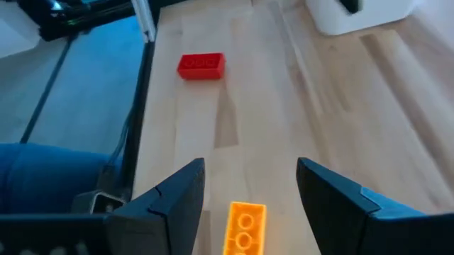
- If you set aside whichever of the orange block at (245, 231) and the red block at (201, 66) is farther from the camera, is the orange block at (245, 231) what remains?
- yes
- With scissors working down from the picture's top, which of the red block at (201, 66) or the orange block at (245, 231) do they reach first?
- the red block
